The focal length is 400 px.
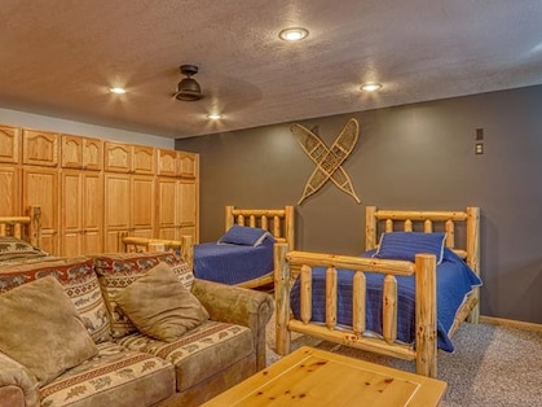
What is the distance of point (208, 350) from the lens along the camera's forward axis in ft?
6.65

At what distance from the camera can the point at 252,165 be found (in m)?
5.39

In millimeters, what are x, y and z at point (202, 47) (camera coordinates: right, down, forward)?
(-464, -1041, 2628)

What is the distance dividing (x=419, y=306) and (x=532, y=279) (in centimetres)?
206

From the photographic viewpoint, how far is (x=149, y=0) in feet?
6.62

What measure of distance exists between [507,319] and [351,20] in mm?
3166

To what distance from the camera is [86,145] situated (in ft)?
14.2

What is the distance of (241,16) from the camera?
2.21 meters

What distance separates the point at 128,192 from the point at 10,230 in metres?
1.41

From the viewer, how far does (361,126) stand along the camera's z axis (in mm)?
4568

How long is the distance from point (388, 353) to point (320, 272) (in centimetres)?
72

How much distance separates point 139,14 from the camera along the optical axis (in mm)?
2158

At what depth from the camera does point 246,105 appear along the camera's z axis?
13.8 ft

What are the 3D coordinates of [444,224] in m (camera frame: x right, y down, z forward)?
(1.72, 0.21, 4.15)

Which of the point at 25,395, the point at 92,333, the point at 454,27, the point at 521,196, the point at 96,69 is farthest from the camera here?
the point at 521,196

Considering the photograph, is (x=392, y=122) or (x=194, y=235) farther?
(x=194, y=235)

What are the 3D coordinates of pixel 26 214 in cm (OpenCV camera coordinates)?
(-241, 11, 374)

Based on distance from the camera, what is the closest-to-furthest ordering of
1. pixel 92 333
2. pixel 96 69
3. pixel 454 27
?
pixel 92 333
pixel 454 27
pixel 96 69

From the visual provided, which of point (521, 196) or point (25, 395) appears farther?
point (521, 196)

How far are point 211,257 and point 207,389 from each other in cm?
201

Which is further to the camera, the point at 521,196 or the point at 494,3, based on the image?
the point at 521,196

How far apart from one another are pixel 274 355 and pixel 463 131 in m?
2.82

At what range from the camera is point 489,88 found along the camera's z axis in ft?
12.6
